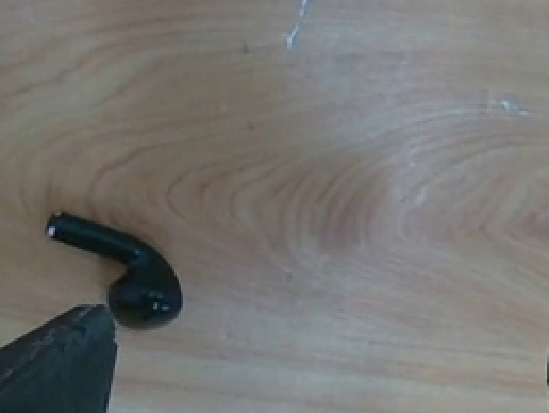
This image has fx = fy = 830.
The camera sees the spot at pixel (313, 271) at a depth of 0.192m.
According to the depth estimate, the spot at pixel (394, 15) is 0.179m from the camera.
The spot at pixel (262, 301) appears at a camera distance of 0.191m.
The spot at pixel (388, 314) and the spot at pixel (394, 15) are 0.070m apart.
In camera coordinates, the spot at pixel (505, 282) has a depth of 0.204m.
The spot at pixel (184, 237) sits 0.183m from the camera.
